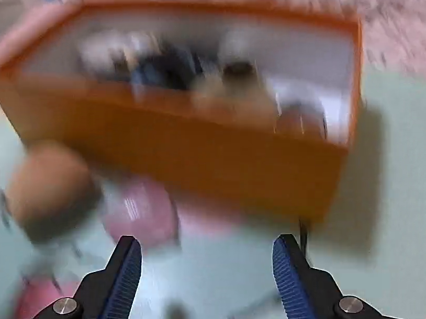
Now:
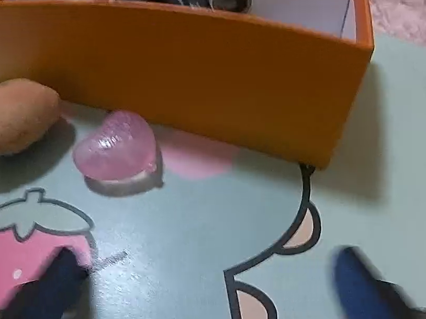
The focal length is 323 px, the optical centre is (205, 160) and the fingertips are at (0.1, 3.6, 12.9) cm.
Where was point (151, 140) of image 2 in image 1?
[169, 208]
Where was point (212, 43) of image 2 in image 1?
[215, 139]
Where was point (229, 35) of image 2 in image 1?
[230, 134]
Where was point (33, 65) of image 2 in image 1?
[61, 130]
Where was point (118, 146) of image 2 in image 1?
[140, 216]
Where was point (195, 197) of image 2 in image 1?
[206, 255]
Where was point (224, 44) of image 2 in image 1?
[226, 141]
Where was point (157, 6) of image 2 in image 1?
[169, 106]
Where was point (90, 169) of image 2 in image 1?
[117, 232]
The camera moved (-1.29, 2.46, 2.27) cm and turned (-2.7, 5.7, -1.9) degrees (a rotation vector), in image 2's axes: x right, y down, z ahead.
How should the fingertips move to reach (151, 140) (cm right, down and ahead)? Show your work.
Same point in image 1: (169, 208)
Lens distortion: small
Corrected for the turn = (169, 208) rotated by (2.7, -5.7, 1.9) degrees = (135, 191)
Parallax in y = 191 - 140 = 51 px
Pixels from centre = 191 - 160 = 31 px
Depth = (focal length * move down - pixels from centre * move ahead) / parallax = (323 * 2.46 - 31 * 2.27) / 51 = (794.58 - 70.37) / 51 = 724.21 / 51 = 14.2 cm
Right of the camera = (x - centre x) * depth / focal length = (151 - 205) * 14.2 / 323 = -2.4 cm
Down from the camera = (y - centre y) * depth / focal length = (140 - 160) * 14.2 / 323 = -0.9 cm
From the fingertips = (right, down, depth) - fingertips = (-2.4, -0.9, 14.2) - (0.1, 3.6, 12.9) = (-2.5, -4.5, 1.3) cm
Between the fingers? no
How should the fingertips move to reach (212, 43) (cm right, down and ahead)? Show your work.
Same point in image 1: (215, 139)
Lens distortion: too large to triangulate
Estimated depth ≈ 11.7 cm
Right of the camera ≈ 0.2 cm
Down from the camera ≈ -4.5 cm
From the fingertips = (right, down, depth) - fingertips = (0.2, -4.5, 11.7) - (0.1, 3.6, 12.9) = (0.1, -8.1, -1.2) cm
Between the fingers? no
